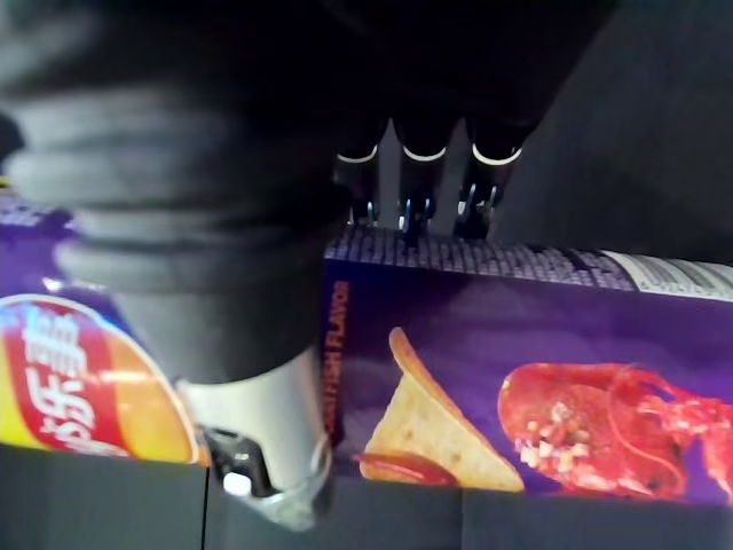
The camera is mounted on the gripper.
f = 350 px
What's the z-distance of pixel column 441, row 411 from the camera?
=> 86 millimeters
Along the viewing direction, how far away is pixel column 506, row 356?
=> 86 millimeters
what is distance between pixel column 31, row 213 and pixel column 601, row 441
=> 157 millimeters
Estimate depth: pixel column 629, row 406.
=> 85 millimeters
